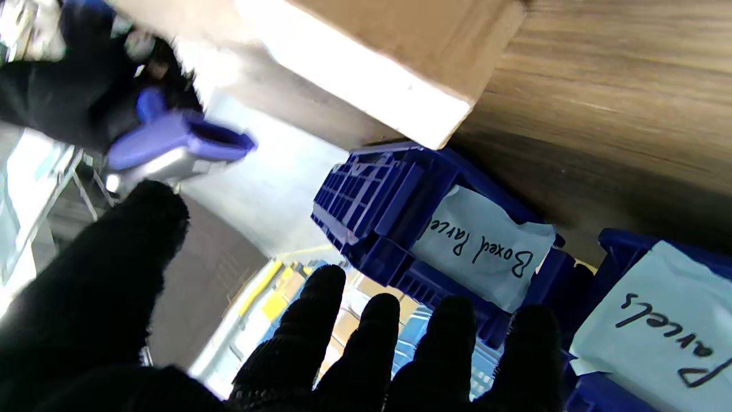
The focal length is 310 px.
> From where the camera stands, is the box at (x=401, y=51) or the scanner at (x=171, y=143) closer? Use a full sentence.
Of the box at (x=401, y=51) and the scanner at (x=171, y=143), the one in front from the camera's view is the box.
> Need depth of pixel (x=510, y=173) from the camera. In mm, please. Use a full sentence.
Relative to the camera, pixel (x=510, y=173) sits at a depth of 274 mm.
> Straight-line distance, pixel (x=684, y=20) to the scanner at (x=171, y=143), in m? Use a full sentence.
The direct distance between pixel (x=684, y=20) and the scanner at (x=171, y=143) works out to 0.214 m.
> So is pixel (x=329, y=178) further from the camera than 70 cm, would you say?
No.
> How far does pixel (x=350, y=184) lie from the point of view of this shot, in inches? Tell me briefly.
The camera sees pixel (x=350, y=184) at a depth of 15.6 in.
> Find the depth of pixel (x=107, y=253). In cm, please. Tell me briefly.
The z-distance from the camera to pixel (x=107, y=253) is 6.4 cm.
